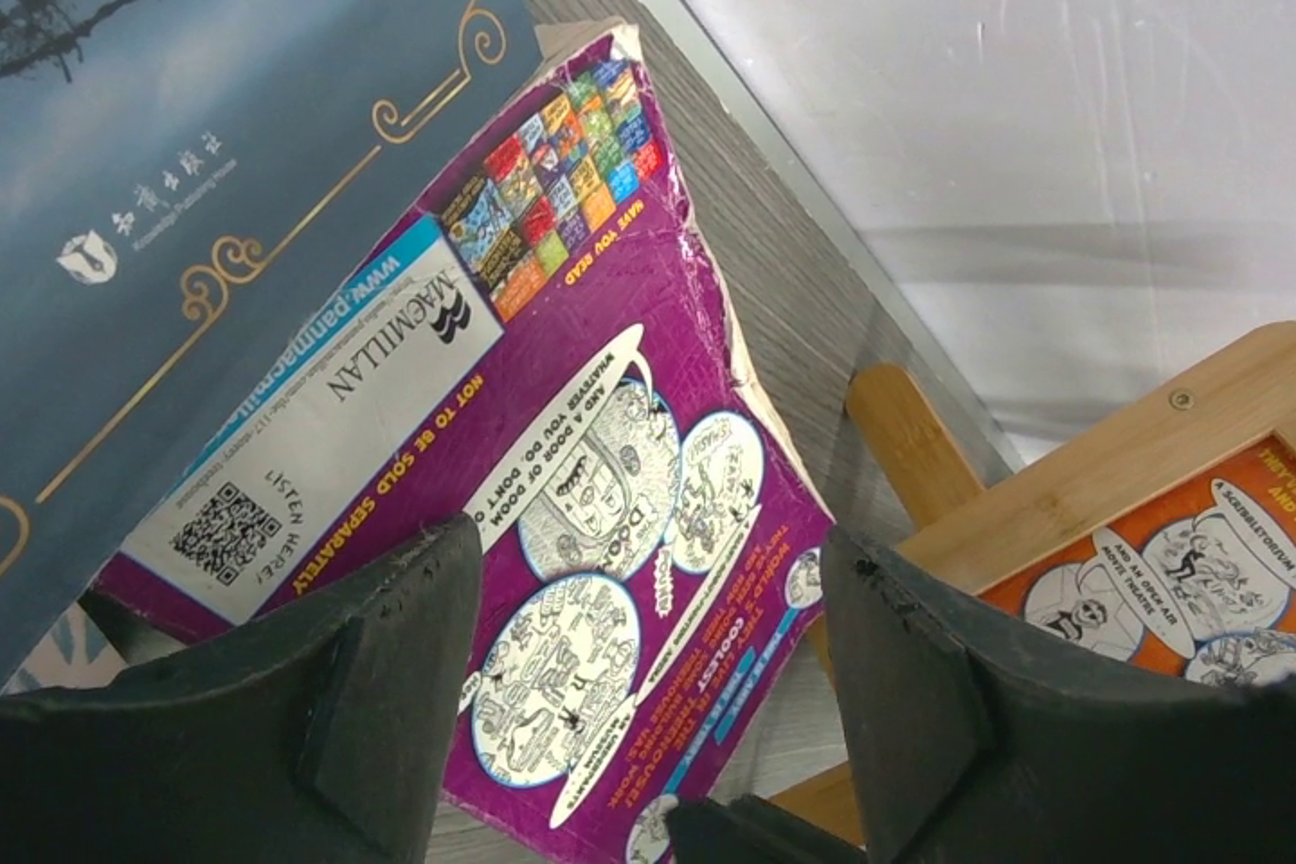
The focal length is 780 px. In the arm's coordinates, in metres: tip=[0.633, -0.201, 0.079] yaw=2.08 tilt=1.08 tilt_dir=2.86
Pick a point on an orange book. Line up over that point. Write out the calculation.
Orange book: at (1233, 585)
Spot straight below the gripper: (552, 508)
Offset right in the picture ≈ 0.198 m
Offset up in the picture ≈ -0.054 m
Picture right, in the arm's axes = (cos(yaw), sin(yaw)) = (cos(2.08), sin(2.08)) = (-0.487, 0.873)
Picture up, in the arm's axes = (-sin(yaw), cos(yaw)) = (-0.873, -0.487)
Move = offset right * picture right + offset up * picture up = 0.198 * (-0.487, 0.873) + (-0.054) * (-0.873, -0.487) = (-0.049, 0.199) m
Goal = tip + move = (0.633, -0.201) + (-0.049, 0.199) = (0.584, -0.002) m
Distance to move = sqrt((-0.049)^2 + 0.199^2) = 0.205 m
Lined up already (within 0.02 m)? 0.205 >= 0.02, so no
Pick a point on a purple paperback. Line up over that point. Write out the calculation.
Purple paperback: at (513, 386)
Spot straight below the gripper: (552, 508)
Offset right in the picture ≈ -0.011 m
Offset up in the picture ≈ 0.027 m
Picture right, in the arm's axes = (cos(yaw), sin(yaw)) = (cos(2.08), sin(2.08)) = (-0.487, 0.873)
Picture up, in the arm's axes = (-sin(yaw), cos(yaw)) = (-0.873, -0.487)
Move = offset right * picture right + offset up * picture up = -0.011 * (-0.487, 0.873) + 0.027 * (-0.873, -0.487) = (-0.018, -0.023) m
Goal = tip + move = (0.633, -0.201) + (-0.018, -0.023) = (0.615, -0.224) m
Distance to move = sqrt((-0.018)^2 + (-0.023)^2) = 0.029 m
Lined up already (within 0.02 m)? 0.029 >= 0.02, so no
